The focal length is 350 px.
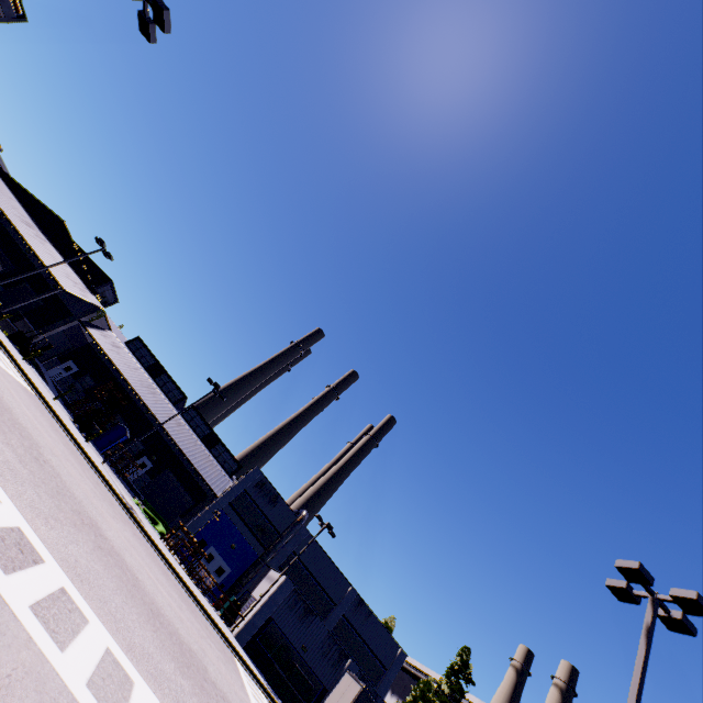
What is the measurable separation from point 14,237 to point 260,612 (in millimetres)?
45285

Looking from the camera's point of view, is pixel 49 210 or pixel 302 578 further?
pixel 49 210

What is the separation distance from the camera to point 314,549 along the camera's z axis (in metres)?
36.9

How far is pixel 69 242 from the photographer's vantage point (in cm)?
4041

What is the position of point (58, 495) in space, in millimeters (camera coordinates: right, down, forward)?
(-8927, 4405, 10719)

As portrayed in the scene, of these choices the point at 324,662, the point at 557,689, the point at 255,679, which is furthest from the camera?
the point at 557,689

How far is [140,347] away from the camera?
47.6m

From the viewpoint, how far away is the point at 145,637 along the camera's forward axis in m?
8.85

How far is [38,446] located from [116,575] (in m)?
6.07

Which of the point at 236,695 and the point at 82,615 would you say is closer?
the point at 82,615

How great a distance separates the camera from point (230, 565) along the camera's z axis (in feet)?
110

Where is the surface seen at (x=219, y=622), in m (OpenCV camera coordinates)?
(-8.69, 17.78, 23.08)

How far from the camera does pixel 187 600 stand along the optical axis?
64.3 feet

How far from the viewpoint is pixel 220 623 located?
2322 cm

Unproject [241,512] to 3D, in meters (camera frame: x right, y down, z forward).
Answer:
(-11.19, 16.31, 35.62)

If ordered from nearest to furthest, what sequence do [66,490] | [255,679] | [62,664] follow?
[62,664] → [66,490] → [255,679]

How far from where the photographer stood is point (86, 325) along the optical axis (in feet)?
124

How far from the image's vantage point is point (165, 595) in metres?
14.9

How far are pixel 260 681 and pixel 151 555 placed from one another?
10.7 m

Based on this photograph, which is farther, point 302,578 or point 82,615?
point 302,578

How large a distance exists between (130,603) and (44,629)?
5.66 meters

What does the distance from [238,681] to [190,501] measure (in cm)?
2761

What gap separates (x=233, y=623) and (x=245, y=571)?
504 centimetres
